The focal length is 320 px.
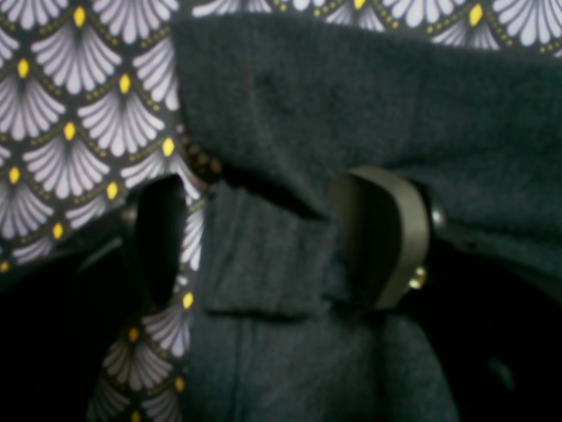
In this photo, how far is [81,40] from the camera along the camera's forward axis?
10.9 centimetres

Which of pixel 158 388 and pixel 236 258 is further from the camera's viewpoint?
pixel 158 388

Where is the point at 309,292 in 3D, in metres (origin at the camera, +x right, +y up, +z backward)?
(0.009, -0.027, -0.104)

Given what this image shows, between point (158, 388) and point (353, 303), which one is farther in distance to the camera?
point (158, 388)

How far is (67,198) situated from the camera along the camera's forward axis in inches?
4.61

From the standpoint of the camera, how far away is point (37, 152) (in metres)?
0.115

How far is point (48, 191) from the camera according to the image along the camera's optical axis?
11.7cm

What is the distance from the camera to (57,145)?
11.4cm

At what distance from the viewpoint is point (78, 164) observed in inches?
4.53

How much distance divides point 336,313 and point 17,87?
0.138 m

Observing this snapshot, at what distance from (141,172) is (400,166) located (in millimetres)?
90

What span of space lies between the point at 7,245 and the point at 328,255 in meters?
0.124

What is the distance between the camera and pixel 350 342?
0.350 feet

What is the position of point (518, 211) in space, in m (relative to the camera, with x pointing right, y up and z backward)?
(0.076, 0.000, -0.104)

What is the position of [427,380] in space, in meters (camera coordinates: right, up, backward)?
(0.045, -0.052, -0.098)

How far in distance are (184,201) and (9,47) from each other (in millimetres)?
85

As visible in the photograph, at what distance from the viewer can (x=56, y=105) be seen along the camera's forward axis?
11.2 cm

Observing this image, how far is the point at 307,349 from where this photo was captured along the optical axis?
0.107 meters

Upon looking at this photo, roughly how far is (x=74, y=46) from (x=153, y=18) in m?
0.030
